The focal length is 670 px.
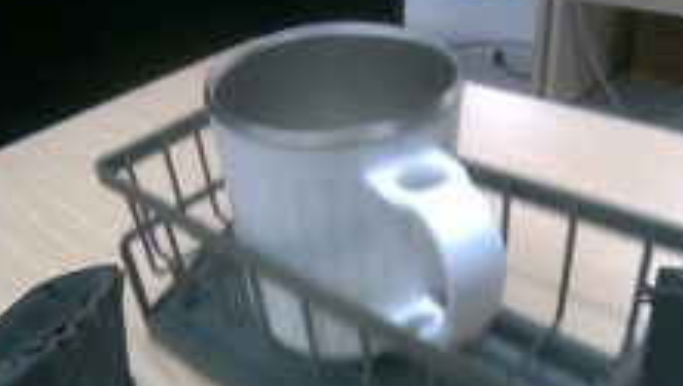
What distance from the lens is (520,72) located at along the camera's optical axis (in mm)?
2124

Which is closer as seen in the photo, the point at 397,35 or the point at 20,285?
the point at 397,35

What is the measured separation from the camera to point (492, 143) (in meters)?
0.49

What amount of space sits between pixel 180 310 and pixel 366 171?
0.574ft

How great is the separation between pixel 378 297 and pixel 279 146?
68 mm

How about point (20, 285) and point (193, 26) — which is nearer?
point (20, 285)

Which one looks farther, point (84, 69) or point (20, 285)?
point (84, 69)

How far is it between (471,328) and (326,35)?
0.13 metres

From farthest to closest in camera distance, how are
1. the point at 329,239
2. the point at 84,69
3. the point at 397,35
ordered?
the point at 84,69
the point at 397,35
the point at 329,239

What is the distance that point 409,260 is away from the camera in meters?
0.23

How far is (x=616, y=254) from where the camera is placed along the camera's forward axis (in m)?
0.37

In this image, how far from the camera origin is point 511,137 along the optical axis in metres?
0.50

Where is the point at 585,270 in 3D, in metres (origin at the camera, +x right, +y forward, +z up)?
(0.132, 0.364, -0.042)

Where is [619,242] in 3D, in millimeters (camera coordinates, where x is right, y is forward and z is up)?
(156, 381, -28)

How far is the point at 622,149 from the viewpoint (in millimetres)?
468

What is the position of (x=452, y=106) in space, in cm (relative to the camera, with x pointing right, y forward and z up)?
(3.4, 21.2, 2.6)

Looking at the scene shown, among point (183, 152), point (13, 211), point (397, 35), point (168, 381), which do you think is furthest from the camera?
point (183, 152)

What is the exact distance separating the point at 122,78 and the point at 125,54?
0.114ft

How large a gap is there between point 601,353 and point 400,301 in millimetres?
86

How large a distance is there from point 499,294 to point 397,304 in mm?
50

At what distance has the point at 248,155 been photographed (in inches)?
8.16

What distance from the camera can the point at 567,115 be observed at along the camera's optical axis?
0.52 meters

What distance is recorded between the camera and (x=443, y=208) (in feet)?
0.61
